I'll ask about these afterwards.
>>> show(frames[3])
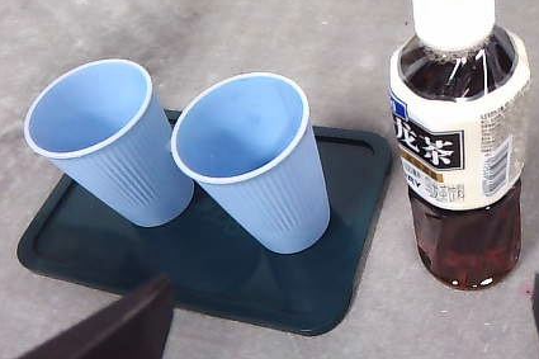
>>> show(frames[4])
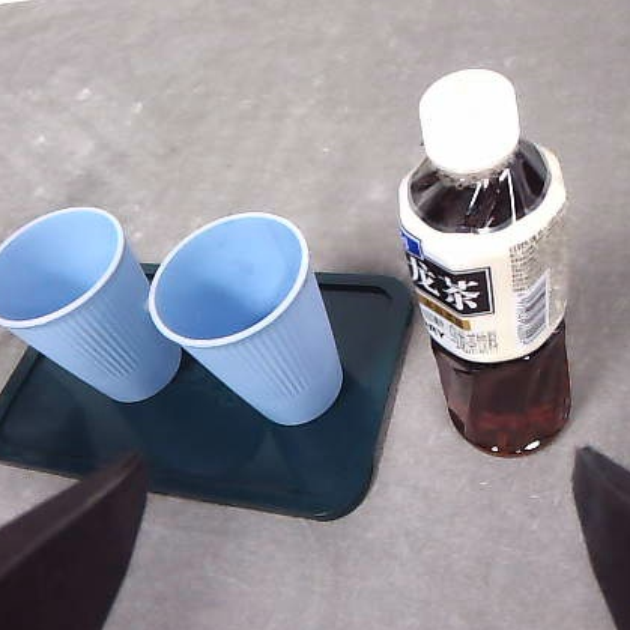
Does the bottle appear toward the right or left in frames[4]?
right
